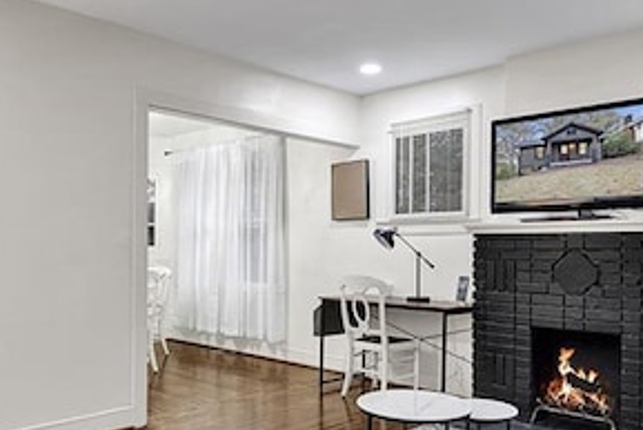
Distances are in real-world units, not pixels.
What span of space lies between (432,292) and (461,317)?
1.15ft

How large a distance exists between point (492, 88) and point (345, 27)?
5.04 ft

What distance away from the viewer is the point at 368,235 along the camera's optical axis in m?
5.93

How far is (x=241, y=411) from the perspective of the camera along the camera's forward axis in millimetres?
4598

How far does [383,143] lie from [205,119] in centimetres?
184

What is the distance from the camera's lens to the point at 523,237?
4537mm

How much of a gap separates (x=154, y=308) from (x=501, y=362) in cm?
375

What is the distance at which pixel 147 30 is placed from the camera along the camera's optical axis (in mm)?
4280

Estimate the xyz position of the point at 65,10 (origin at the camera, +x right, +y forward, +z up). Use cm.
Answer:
(-155, 395, 122)

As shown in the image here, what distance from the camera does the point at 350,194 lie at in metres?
6.00

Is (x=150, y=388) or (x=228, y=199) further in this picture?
(x=228, y=199)

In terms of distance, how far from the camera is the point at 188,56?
181 inches

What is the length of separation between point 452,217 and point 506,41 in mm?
1492

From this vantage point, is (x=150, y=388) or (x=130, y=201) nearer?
(x=130, y=201)

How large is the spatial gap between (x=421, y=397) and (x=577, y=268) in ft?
6.04

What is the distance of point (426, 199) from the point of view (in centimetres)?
552

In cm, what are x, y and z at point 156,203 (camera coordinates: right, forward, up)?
(-214, 823, 12)

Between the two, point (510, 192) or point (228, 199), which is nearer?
point (510, 192)

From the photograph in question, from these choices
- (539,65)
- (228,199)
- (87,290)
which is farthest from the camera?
(228,199)

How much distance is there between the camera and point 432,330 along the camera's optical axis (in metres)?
5.33

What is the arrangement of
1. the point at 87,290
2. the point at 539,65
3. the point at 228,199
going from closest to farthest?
the point at 87,290 → the point at 539,65 → the point at 228,199

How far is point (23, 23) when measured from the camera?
378 cm

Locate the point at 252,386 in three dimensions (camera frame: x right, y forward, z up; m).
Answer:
(-0.61, 5.43, -1.53)
